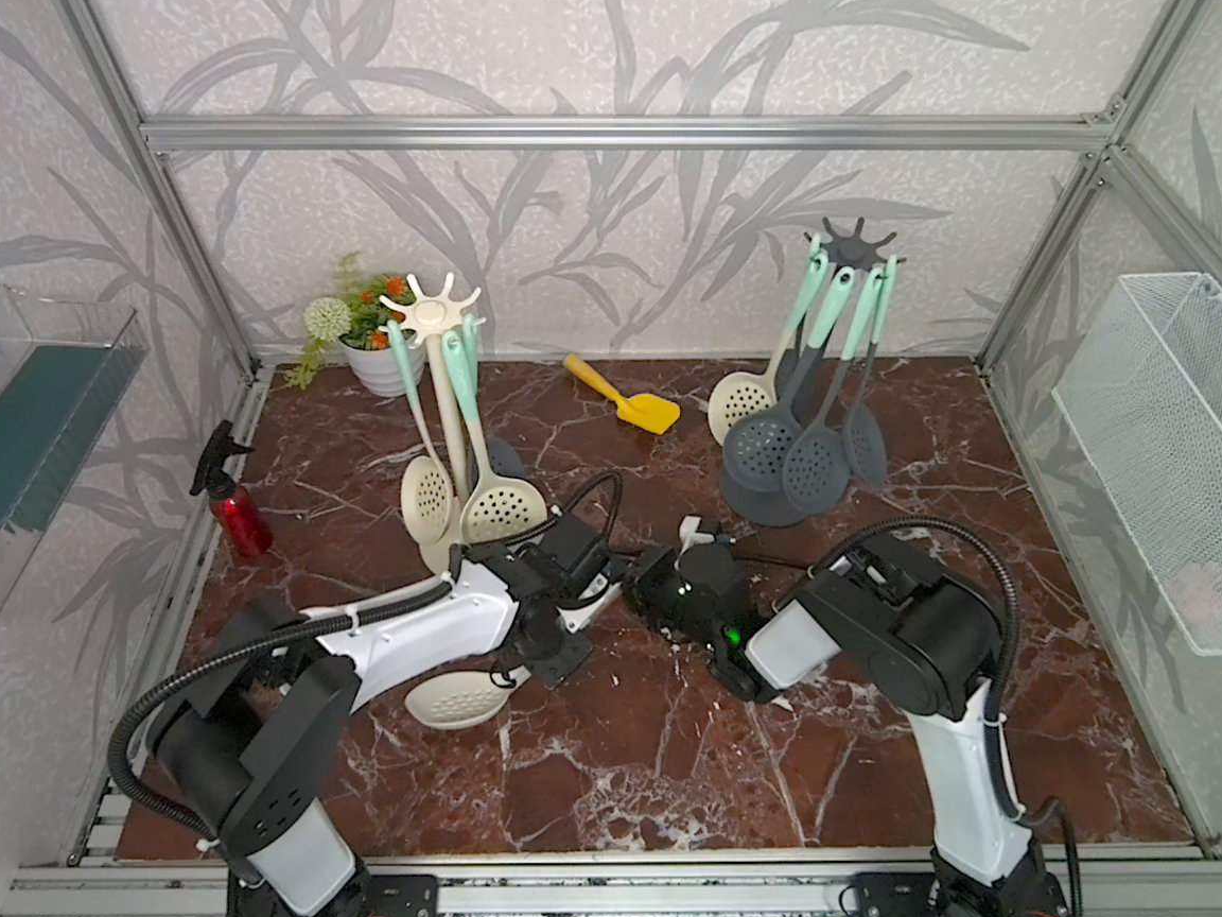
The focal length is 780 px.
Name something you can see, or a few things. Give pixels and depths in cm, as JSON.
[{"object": "dark grey utensil rack stand", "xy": [857, 251], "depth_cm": 77.2}]
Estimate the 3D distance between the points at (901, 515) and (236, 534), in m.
0.87
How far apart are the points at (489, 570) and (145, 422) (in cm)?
62.1
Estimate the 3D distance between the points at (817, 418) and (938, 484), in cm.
31.7
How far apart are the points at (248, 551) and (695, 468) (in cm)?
60.7
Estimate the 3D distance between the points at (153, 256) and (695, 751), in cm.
91.5
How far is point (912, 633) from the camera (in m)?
0.56
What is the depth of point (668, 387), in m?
1.20
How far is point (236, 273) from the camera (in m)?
1.14
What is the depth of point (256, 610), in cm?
48.8
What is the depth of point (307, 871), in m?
0.59
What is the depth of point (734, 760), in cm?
84.9
